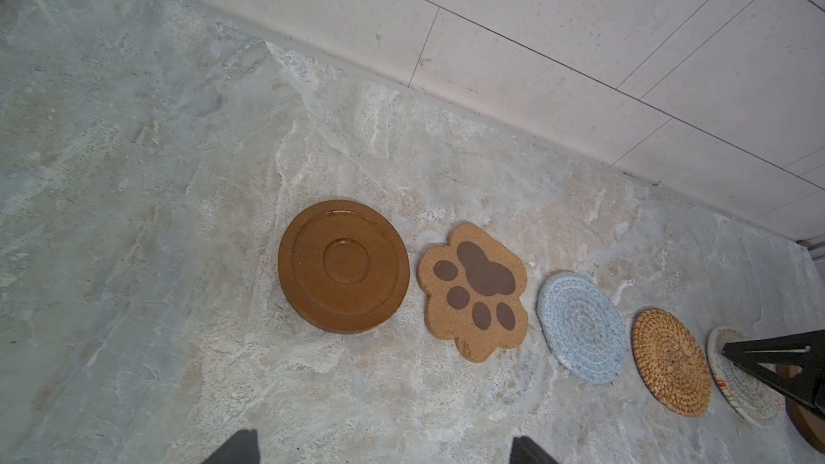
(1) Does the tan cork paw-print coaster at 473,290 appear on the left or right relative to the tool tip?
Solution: Looks like right.
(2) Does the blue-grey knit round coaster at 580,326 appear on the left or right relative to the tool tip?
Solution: Looks like right.
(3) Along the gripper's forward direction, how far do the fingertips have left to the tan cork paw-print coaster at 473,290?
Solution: Estimated 0.184 meters.
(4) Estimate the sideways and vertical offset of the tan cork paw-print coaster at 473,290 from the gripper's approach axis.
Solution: Go 0.080 meters right and 0.063 meters down.
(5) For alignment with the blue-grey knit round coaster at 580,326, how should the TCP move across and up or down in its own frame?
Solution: You'd move 0.196 meters right and 0.106 meters down.
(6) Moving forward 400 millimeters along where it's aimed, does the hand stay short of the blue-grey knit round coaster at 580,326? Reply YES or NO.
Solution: NO.
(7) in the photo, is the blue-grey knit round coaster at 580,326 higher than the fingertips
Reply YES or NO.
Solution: YES.
